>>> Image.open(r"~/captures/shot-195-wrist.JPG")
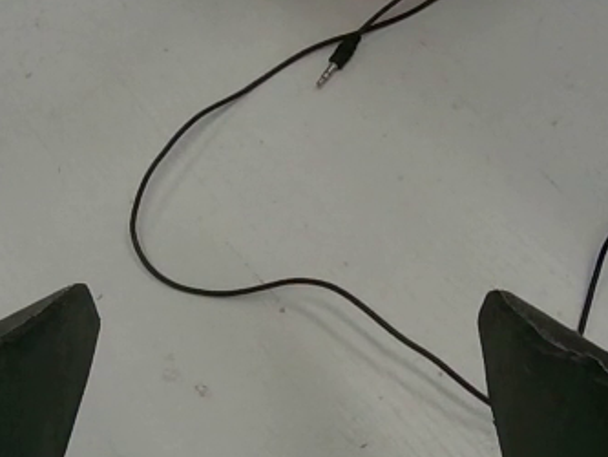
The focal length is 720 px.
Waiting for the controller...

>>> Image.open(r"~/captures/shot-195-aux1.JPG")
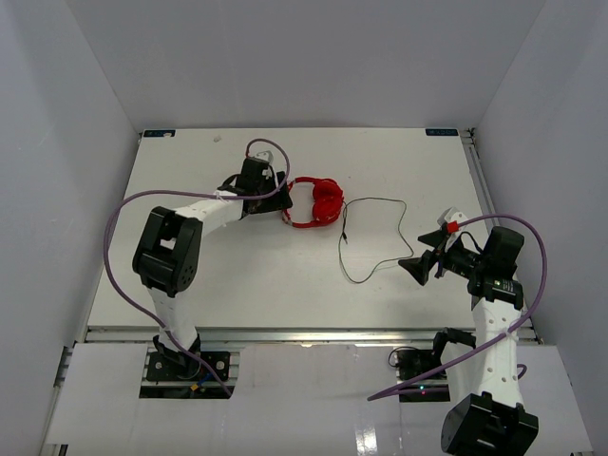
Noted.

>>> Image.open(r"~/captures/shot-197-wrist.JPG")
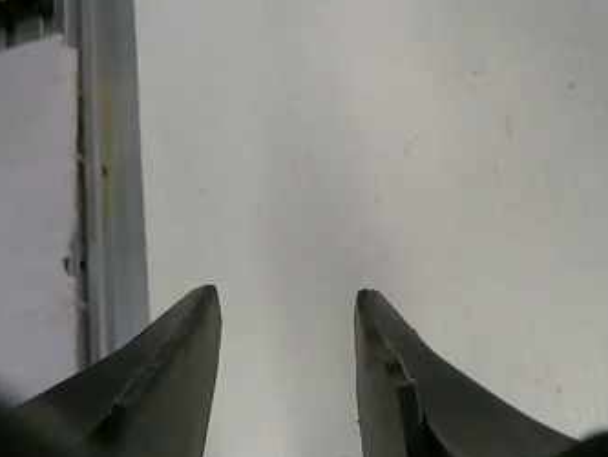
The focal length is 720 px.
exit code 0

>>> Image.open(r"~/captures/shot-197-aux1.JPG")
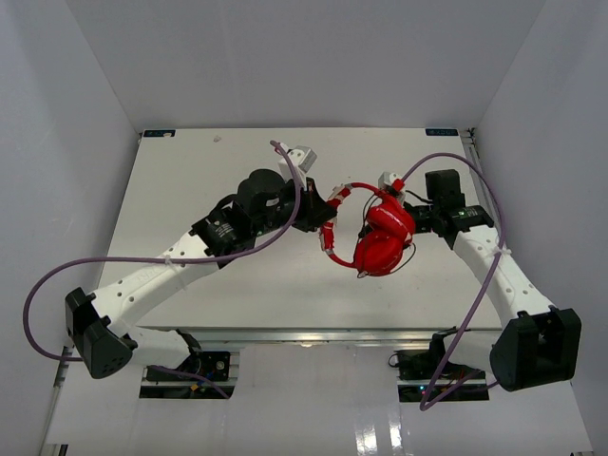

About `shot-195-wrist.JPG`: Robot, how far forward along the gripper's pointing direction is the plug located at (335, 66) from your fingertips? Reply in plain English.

Roughly 208 mm ahead of the tips.

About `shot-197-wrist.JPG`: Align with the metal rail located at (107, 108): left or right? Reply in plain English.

From what I can see, left.

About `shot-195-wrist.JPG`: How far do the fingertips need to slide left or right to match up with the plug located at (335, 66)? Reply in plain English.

Just about 14 mm right.

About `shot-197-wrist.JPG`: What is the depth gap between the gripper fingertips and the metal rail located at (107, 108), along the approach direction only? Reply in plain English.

Looks like 260 mm.

